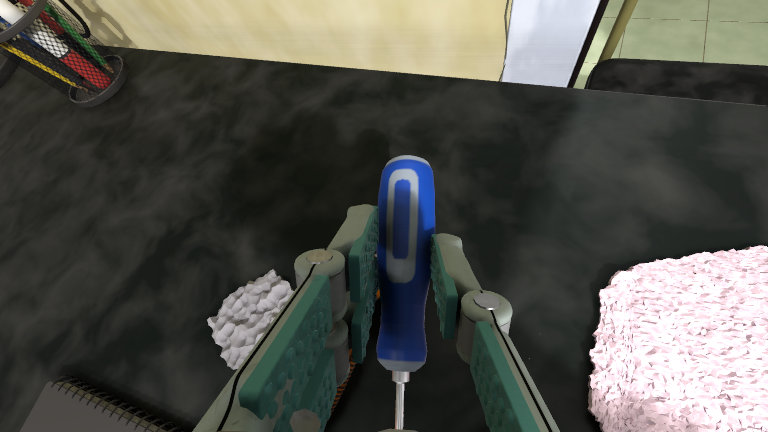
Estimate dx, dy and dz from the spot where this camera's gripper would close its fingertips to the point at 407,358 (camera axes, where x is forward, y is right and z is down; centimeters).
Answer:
(-0.5, 0.1, 3.5)

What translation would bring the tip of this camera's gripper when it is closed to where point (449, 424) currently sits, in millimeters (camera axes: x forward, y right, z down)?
(48, 29, 97)

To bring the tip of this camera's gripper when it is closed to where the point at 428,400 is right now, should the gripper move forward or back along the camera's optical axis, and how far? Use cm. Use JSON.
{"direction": "forward", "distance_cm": 5.5}

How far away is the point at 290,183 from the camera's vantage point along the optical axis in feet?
0.901

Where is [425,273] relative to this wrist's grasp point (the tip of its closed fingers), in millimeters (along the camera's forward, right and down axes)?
(8, 10, 3)

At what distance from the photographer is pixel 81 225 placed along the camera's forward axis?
31.7cm

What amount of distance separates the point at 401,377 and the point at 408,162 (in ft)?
0.316

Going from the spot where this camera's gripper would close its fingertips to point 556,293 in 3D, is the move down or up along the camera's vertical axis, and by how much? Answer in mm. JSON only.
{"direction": "down", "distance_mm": 25}

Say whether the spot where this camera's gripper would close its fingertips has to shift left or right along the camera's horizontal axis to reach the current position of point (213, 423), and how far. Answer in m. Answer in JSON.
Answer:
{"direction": "left", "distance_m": 0.036}

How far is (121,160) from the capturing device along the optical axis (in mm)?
342

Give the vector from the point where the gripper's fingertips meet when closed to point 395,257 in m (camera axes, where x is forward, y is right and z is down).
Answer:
(0.008, -0.003, -0.004)

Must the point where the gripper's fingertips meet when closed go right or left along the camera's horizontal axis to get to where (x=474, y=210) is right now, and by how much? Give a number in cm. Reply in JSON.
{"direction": "right", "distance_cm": 5.7}

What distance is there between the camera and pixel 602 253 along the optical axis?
0.195 metres

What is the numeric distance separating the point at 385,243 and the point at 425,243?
0.018m

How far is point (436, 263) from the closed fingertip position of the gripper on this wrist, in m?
0.014

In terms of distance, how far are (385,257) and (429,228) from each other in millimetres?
25

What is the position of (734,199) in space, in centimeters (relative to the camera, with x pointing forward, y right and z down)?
(19.0, 21.4, -1.0)

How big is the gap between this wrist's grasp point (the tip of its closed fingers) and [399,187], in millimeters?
40

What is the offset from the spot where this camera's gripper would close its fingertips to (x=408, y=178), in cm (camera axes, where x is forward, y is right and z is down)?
(1.9, 0.4, -4.1)

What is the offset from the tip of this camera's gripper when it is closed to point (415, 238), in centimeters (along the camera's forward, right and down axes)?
(1.0, 0.6, -1.2)
